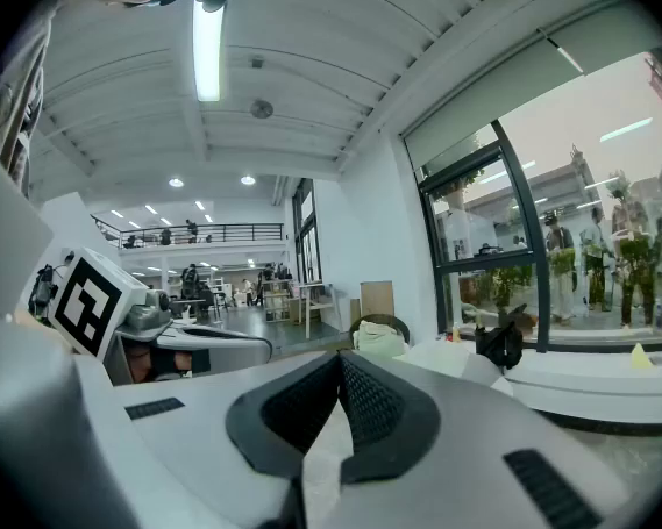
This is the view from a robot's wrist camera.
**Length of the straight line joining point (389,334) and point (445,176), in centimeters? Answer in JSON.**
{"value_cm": 151.7}

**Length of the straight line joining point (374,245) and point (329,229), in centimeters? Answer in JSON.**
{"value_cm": 133.5}

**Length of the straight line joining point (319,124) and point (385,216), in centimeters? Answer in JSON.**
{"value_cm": 138.6}

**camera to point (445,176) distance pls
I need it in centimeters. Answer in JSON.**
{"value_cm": 131.9}

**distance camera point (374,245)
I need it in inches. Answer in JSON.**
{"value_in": 78.9}

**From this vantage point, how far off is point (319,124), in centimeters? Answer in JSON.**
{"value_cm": 178.3}

